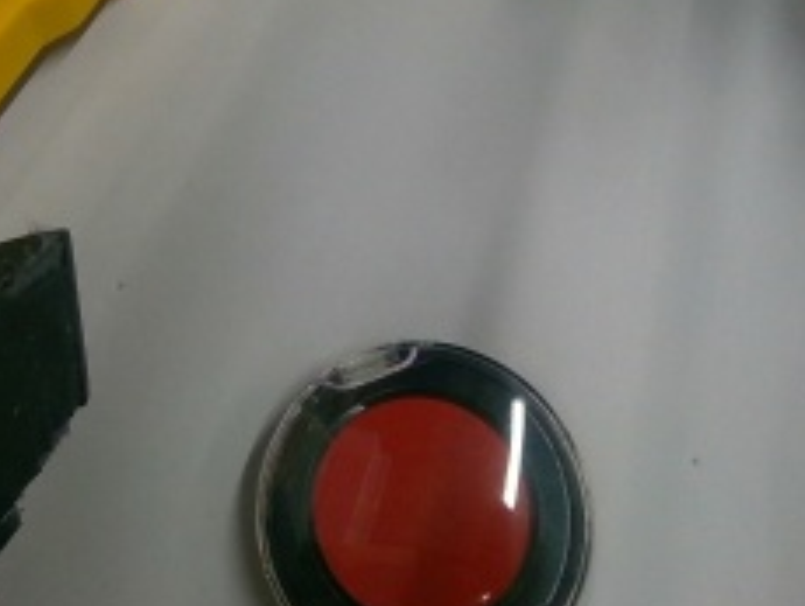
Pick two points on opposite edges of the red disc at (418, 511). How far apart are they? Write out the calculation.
Physical span ≈ 4.1 cm
Opposite edges: (313, 511), (530, 511)
Span in the image = 530 − 313 = 217 px
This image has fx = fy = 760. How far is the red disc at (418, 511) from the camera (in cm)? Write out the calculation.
Depth = focal length × physical span ÷ span in the image = 760 × 4.1 ÷ 217 = 14.4 cm
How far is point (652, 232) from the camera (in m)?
0.189
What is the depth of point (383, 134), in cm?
19.7
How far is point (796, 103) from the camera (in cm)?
21.7
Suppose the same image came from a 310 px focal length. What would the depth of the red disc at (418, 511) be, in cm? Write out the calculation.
Depth = focal length × physical span ÷ span in the image = 310 × 4.1 ÷ 217 = 5.9 cm
